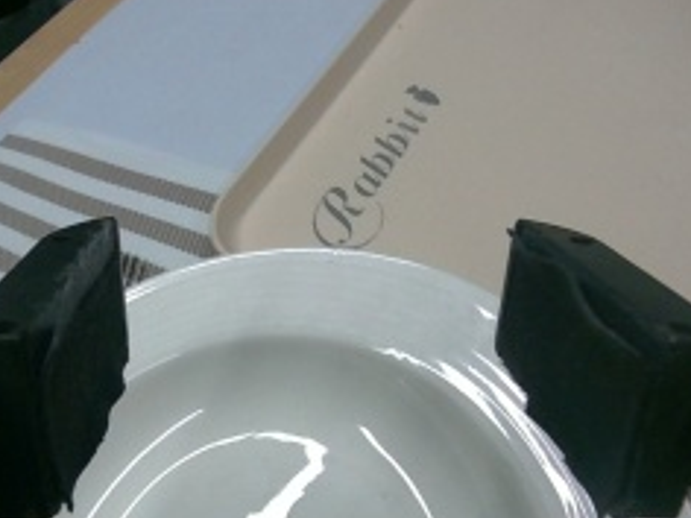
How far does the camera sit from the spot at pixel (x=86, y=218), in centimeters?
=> 30.3 cm
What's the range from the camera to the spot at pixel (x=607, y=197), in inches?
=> 9.6 in
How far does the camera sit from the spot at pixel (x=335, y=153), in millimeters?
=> 291 mm
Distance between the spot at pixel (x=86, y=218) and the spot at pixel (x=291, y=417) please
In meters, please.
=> 0.167 m
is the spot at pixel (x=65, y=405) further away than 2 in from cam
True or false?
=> true
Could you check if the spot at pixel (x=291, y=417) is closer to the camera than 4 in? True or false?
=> false
